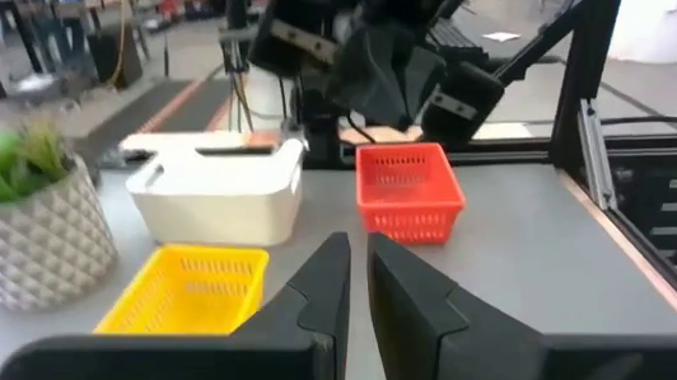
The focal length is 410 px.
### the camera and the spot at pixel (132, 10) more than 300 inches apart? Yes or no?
No

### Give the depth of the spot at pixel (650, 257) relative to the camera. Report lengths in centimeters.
48.4 centimeters

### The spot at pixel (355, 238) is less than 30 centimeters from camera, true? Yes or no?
No

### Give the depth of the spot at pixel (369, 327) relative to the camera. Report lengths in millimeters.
411 millimeters

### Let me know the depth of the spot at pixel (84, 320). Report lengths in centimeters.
42.6 centimeters

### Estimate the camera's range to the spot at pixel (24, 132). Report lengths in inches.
16.3 inches

